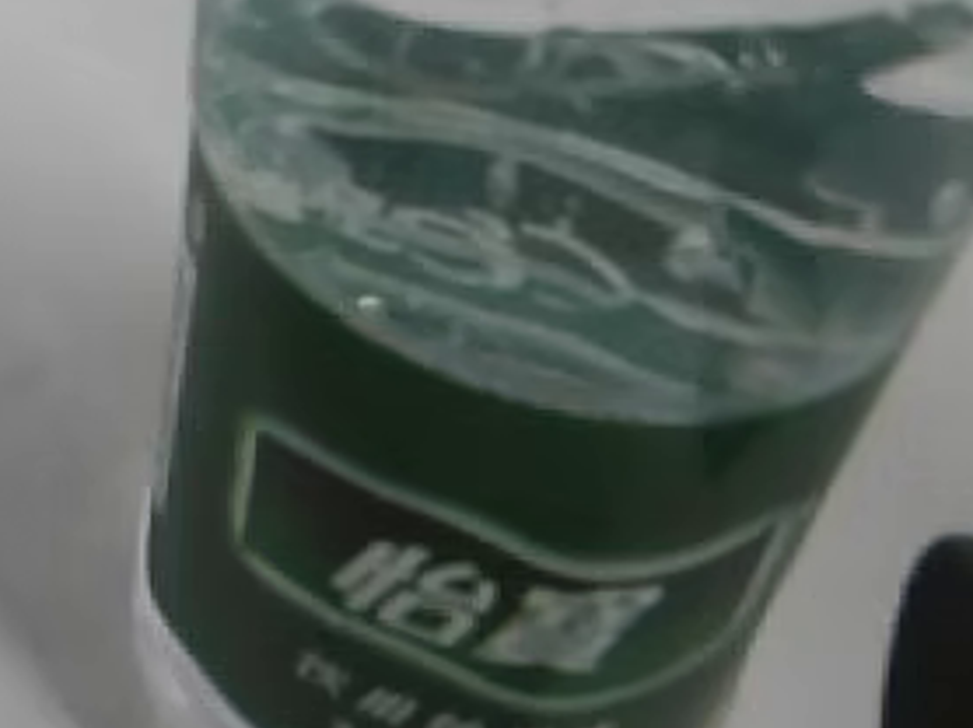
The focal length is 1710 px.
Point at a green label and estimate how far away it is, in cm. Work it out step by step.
Location: (484, 607)
Edge pixels: (173, 445), (749, 632)
Size in pixels = sqrt((749 - 173)^2 + (632 - 445)^2) = 606 px
Real size: about 4.4 cm
Distance from the camera = focal length * real size / size in pixels = 1710 * 4.4 / 606 = 12.4 cm
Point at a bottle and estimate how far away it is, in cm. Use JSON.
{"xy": [453, 257], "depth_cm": 10.4}
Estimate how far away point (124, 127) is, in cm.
23.4
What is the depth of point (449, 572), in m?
0.115
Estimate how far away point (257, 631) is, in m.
0.130
